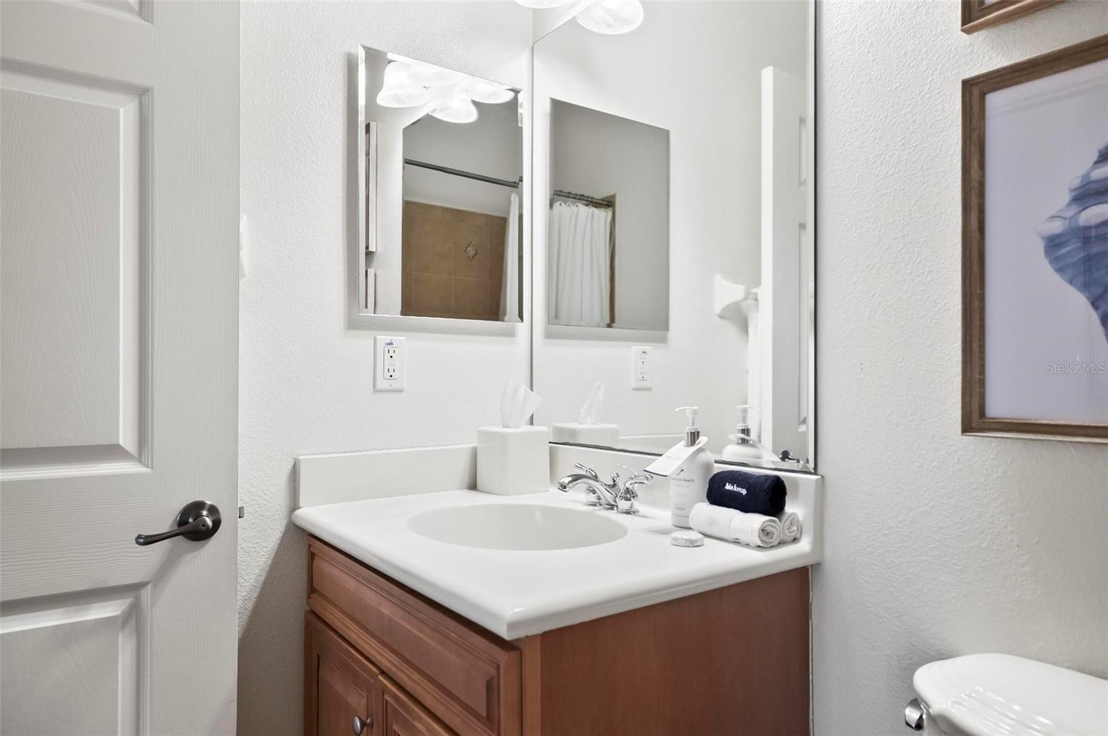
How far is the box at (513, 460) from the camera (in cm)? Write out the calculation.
Opposite edges: (475, 460), (549, 460)
Real size ≈ 16.5 cm
Size in pixels = 549 - 475 = 74 px
Focal length ≈ 680 px
Depth = focal length × real size / size in pixels = 680 × 16.5 / 74 = 151.6 cm
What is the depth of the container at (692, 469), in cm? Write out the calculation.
Opposite edges: (695, 407), (683, 528)
Real size ≈ 20.8 cm
Size in pixels = √((695 - 683)² + (528 - 407)²) = 122 px
Depth = focal length × real size / size in pixels = 680 × 20.8 / 122 = 115.9 cm
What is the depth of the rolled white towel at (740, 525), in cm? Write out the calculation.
Opposite edges: (690, 516), (781, 536)
Real size ≈ 14.4 cm
Size in pixels = √((781 - 690)² + (536 - 516)²) = 93 px
Depth = focal length × real size / size in pixels = 680 × 14.4 / 93 = 105.3 cm
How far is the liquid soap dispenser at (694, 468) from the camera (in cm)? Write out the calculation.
Opposite edges: (696, 408), (685, 528)
Real size ≈ 20.6 cm
Size in pixels = √((696 - 685)² + (528 - 408)²) = 121 px
Depth = focal length × real size / size in pixels = 680 × 20.6 / 121 = 115.8 cm
